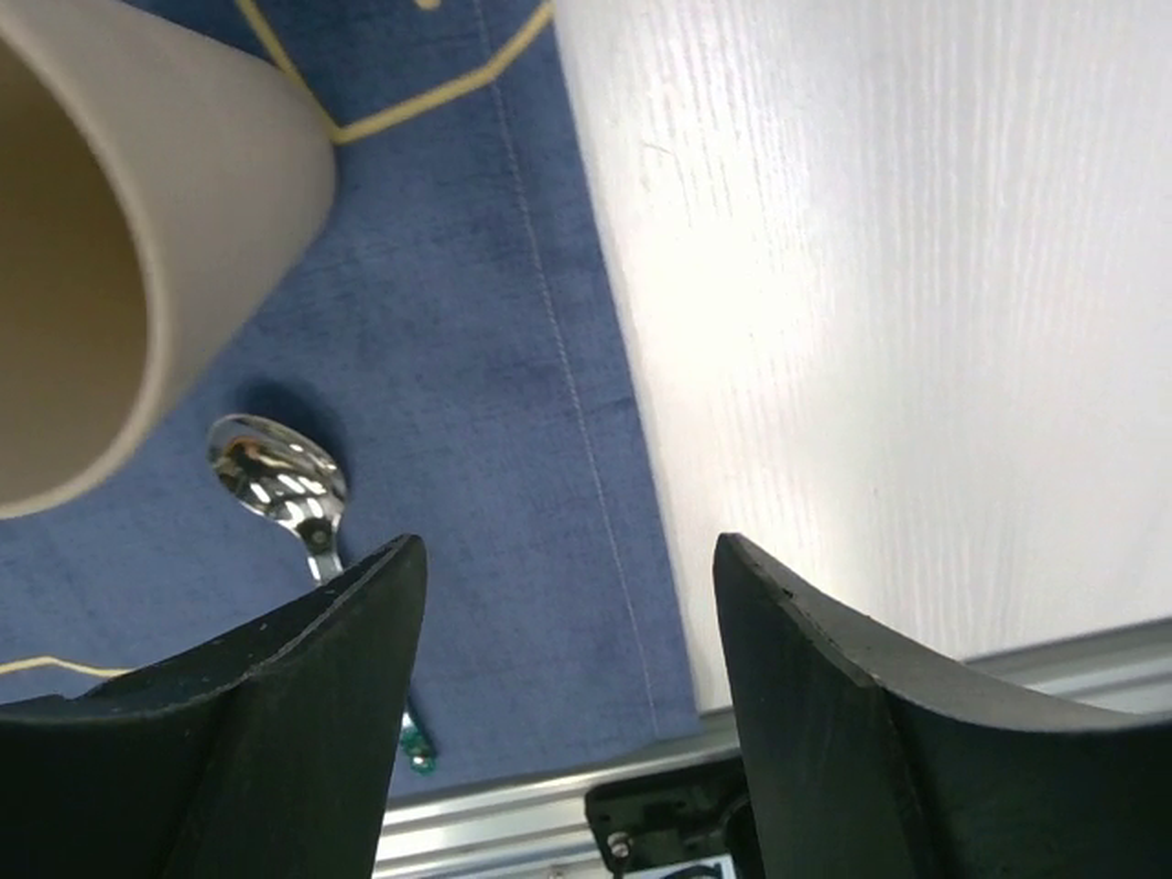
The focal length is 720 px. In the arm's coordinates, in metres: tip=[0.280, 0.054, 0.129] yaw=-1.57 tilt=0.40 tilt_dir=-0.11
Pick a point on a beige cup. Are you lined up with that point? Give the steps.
Beige cup: at (169, 163)
Spot straight below the gripper: (557, 356)
Gap right in the picture ≈ -0.062 m
Gap up in the picture ≈ 0.074 m
Picture right, in the arm's axes = (cos(yaw), sin(yaw)) = (cos(-1.57), sin(-1.57)) = (0.001, -1.000)
Picture up, in the arm's axes = (-sin(yaw), cos(yaw)) = (1.000, 0.001)
Move = gap right × picture right + gap up × picture up = -0.062 × (0.001, -1.000) + 0.074 × (1.000, 0.001) = (0.074, 0.062) m
Goal = tip + move = (0.280, 0.054) + (0.074, 0.062) = (0.354, 0.116) m
Distance to move = √(0.074² + 0.062²) = 0.097 m
Lined up (within 0.02 m)? 0.097 ≥ 0.02, so no
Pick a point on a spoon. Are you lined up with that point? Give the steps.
Spoon: at (275, 471)
Spot straight below the gripper: (557, 356)
Gap right in the picture ≈ -0.095 m
Gap up in the picture ≈ -0.033 m
Picture right, in the arm's axes = (cos(yaw), sin(yaw)) = (cos(-1.57), sin(-1.57)) = (0.001, -1.000)
Picture up, in the arm's axes = (-sin(yaw), cos(yaw)) = (1.000, 0.001)
Move = gap right × picture right + gap up × picture up = -0.095 × (0.001, -1.000) + (-0.033) × (1.000, 0.001) = (-0.033, 0.095) m
Goal = tip + move = (0.280, 0.054) + (-0.033, 0.095) = (0.247, 0.149) m
Distance to move = √((-0.033)² + 0.095²) = 0.101 m
Lined up (within 0.02 m)? 0.101 ≥ 0.02, so no
